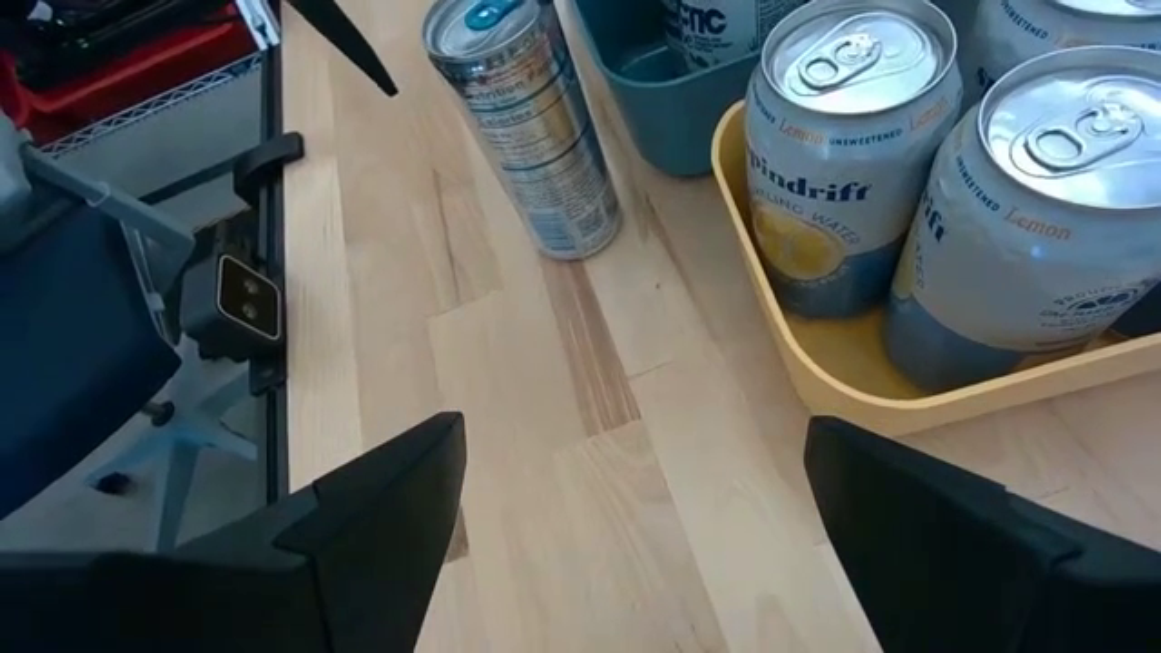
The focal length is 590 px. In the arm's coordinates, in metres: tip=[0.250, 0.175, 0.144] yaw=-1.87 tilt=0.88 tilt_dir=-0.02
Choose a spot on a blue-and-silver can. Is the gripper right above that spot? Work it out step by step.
Blue-and-silver can: at (1029, 263)
Where the gripper would land: (726, 539)
Offset right in the picture ≈ 0.094 m
Offset up in the picture ≈ 0.051 m
Picture right, in the arm's axes = (cos(yaw), sin(yaw)) = (cos(-1.87), sin(-1.87)) = (-0.295, -0.956)
Picture up, in the arm's axes = (-sin(yaw), cos(yaw)) = (0.956, -0.295)
Move = offset right × picture right + offset up × picture up = 0.094 × (-0.295, -0.956) + 0.051 × (0.956, -0.295) = (0.021, -0.105) m
Target = tip + move = (0.250, 0.175) + (0.021, -0.105) = (0.271, 0.070) m
Length of the move = √(0.021² + (-0.105)²) = 0.107 m
Lined up (within 0.02 m)? 0.107 ≥ 0.02, so no
